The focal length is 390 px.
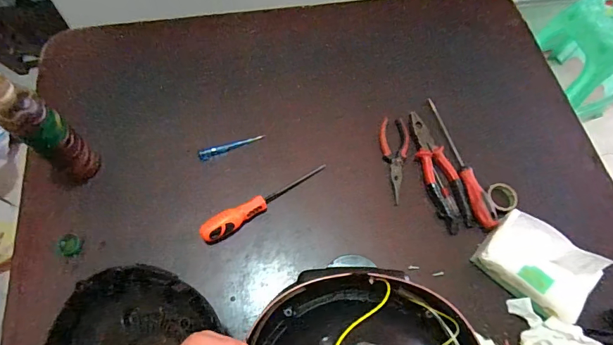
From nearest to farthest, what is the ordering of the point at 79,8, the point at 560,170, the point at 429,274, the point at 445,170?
the point at 429,274
the point at 445,170
the point at 560,170
the point at 79,8

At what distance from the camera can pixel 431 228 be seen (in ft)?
2.057

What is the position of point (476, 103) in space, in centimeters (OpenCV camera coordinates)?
(34.6, -14.1, 80.1)

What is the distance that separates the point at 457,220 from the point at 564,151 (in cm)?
27.0

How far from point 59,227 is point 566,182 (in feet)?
2.809

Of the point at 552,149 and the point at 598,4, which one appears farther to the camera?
the point at 598,4

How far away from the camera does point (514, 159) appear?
77.4 centimetres

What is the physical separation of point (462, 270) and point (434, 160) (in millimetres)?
180

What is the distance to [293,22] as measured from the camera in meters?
0.814

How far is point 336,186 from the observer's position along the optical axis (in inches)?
25.97

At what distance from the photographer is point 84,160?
600 mm

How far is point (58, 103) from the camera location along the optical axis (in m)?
0.735

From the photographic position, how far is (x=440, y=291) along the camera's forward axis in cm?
58.2

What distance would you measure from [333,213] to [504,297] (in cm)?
27.9

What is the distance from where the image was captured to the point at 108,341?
0.500m

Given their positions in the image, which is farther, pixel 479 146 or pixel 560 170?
pixel 479 146

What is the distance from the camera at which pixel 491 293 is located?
586mm

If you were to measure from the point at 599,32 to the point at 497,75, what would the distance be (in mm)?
834

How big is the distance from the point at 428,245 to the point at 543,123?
0.349m

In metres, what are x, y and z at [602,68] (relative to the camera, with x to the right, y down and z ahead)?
(1.001, -0.350, 1.326)

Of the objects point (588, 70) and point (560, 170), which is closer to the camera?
point (560, 170)

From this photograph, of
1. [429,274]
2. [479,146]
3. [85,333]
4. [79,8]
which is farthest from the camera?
[79,8]

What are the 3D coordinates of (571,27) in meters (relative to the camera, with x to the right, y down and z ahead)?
(0.924, -0.503, 1.365)
